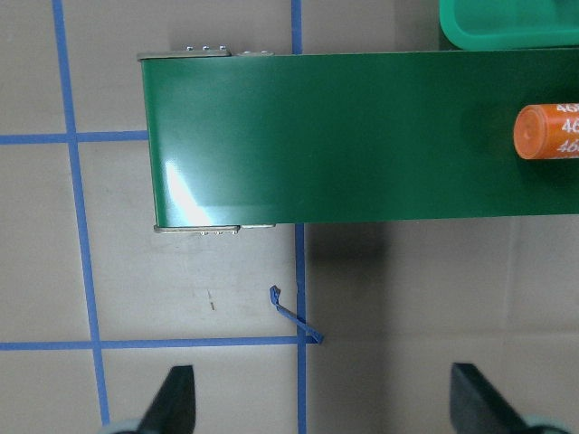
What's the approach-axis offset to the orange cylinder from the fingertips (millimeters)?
~180 mm.

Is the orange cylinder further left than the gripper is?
Nope.

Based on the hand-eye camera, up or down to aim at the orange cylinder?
Up.

